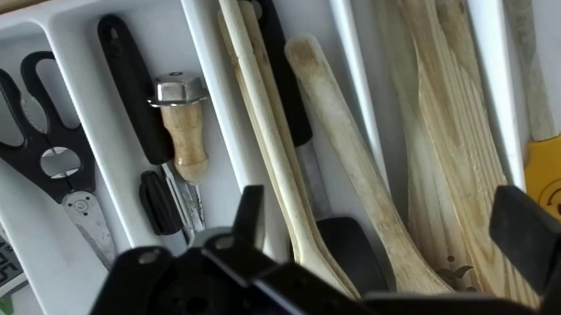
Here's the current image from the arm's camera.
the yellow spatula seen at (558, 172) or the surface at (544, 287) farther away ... the yellow spatula seen at (558, 172)
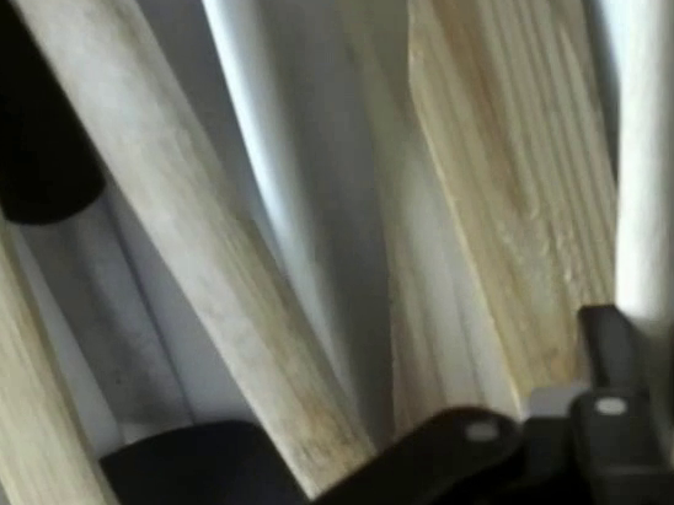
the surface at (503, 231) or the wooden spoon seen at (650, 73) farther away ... the surface at (503, 231)
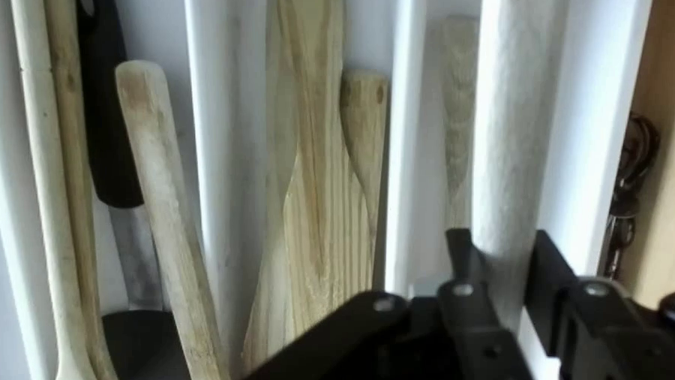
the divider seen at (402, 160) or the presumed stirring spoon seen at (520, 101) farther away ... the divider
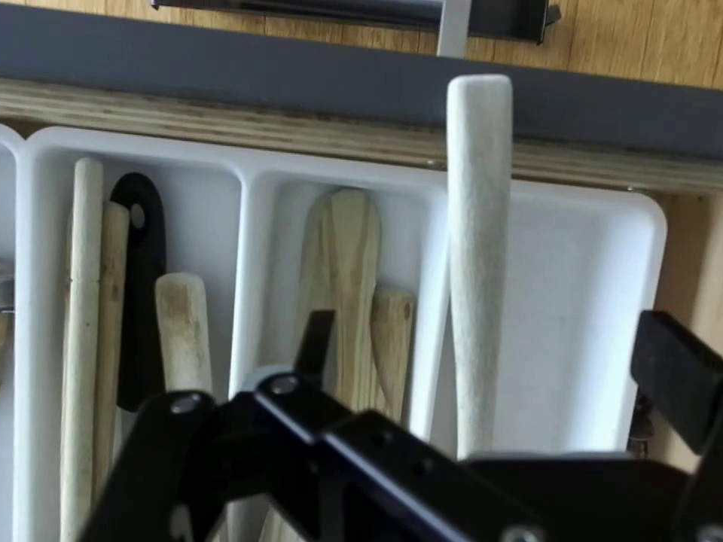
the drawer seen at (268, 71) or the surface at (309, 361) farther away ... the drawer seen at (268, 71)
